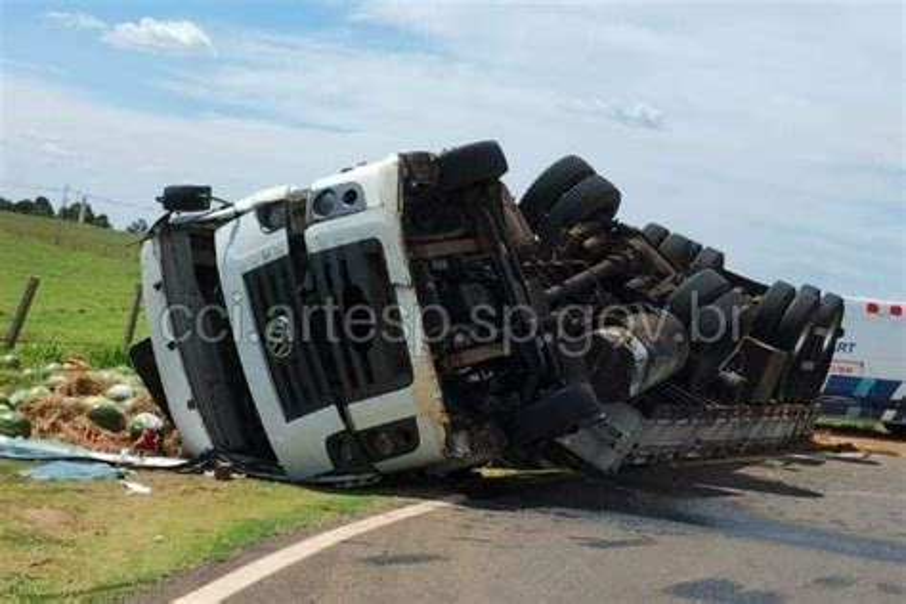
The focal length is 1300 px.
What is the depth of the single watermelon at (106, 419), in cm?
982.8
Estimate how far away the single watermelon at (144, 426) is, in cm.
948.4
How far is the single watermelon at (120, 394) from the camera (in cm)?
1051.6
